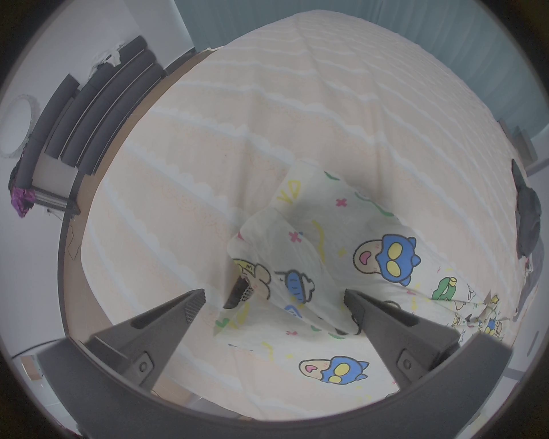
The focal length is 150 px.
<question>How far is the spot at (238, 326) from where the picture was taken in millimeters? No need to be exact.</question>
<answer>about 85 millimeters</answer>
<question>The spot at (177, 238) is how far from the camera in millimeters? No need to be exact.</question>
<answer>about 134 millimeters</answer>
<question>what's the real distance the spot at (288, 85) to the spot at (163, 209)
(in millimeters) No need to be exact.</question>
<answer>about 228 millimeters</answer>
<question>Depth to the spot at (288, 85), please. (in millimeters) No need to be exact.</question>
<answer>about 164 millimeters</answer>
